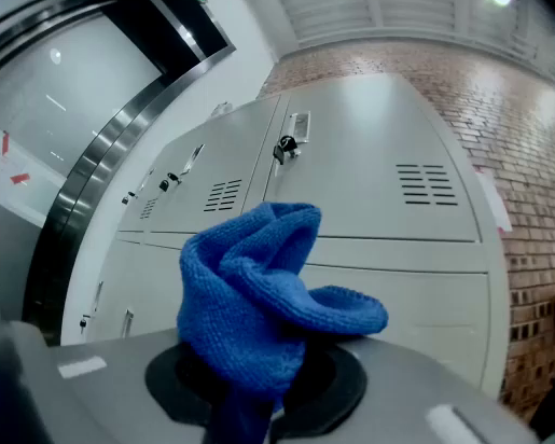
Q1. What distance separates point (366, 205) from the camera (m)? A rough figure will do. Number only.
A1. 0.17

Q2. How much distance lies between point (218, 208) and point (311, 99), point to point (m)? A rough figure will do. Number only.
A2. 0.32

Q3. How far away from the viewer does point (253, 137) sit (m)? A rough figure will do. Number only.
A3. 0.32

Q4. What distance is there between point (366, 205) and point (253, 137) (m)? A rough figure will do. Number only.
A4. 0.27

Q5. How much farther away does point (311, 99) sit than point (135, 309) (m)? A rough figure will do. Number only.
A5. 0.11

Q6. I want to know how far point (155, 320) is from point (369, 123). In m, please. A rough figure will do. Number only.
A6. 0.47

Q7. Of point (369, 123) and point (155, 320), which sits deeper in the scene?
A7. point (369, 123)

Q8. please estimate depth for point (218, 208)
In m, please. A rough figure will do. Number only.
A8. 0.25

